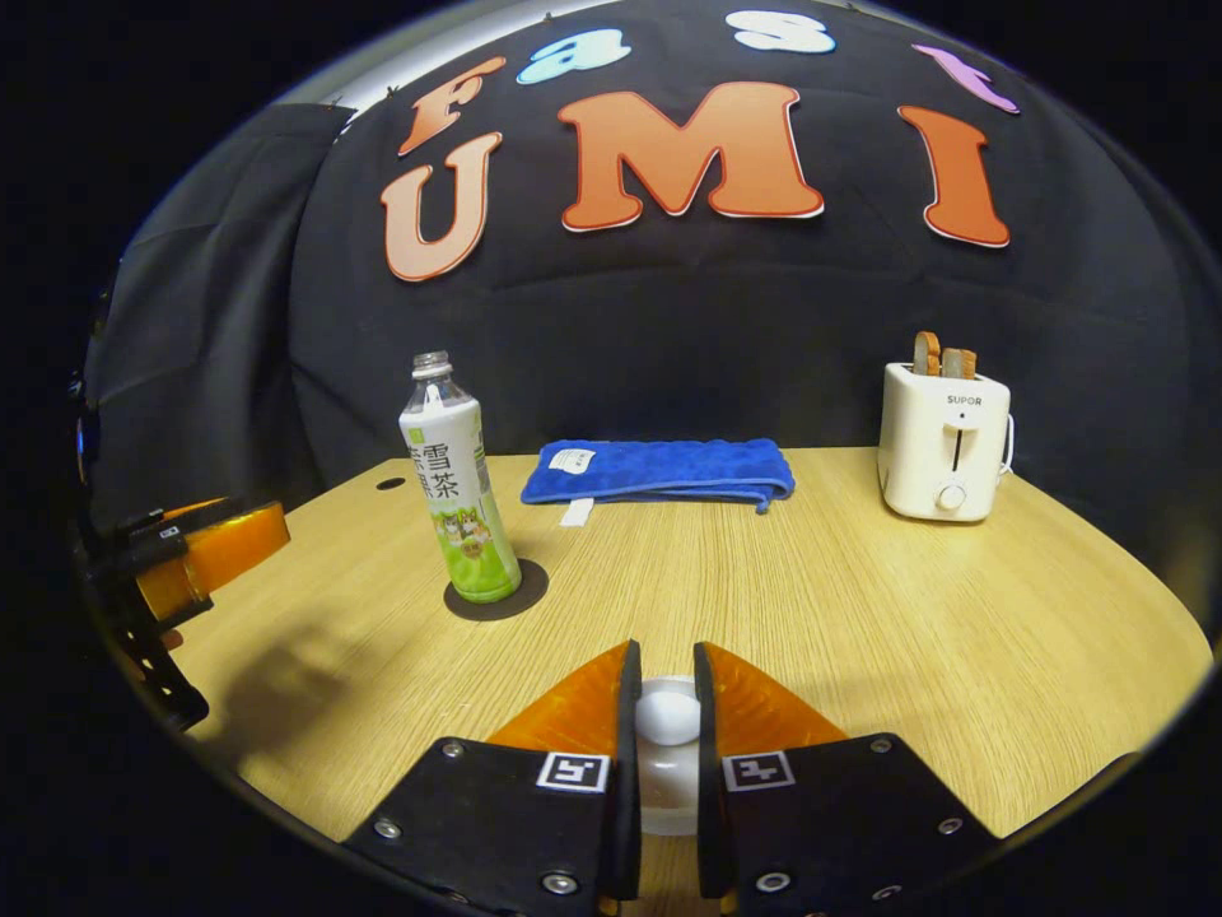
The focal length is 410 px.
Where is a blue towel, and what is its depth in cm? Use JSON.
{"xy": [717, 469], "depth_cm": 53.2}
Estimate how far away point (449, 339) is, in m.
0.633
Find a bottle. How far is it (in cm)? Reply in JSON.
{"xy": [439, 422], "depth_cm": 24.1}
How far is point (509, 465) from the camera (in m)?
0.687
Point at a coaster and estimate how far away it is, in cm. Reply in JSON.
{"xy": [497, 609], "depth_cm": 30.1}
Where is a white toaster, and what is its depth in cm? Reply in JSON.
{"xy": [948, 422], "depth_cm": 33.4}
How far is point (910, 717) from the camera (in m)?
0.159
